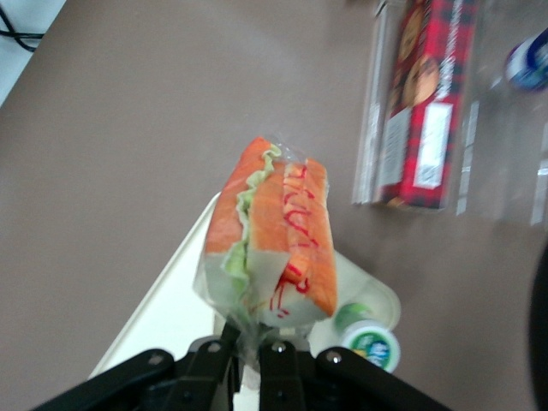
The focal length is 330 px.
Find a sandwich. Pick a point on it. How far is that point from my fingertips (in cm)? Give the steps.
Where the fingertips would meet: at (257, 319), depth ~ 15.5 cm
Sandwich: at (269, 257), depth ~ 11.8 cm
Ahead = object depth - fingertip depth = 11.8 - 15.5 = -3.7 cm
Right of the fingertips ~ 0.7 cm
Down from the fingertips ~ -3.5 cm
Total distance = sqrt(ahead**2 + right**2 + down**2) = sqrt((-3.7)**2 + 0.7**2 + (-3.5)**2) = 5.1 cm
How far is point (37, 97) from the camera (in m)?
0.420
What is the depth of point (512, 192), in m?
0.392
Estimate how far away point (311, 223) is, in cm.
14.0
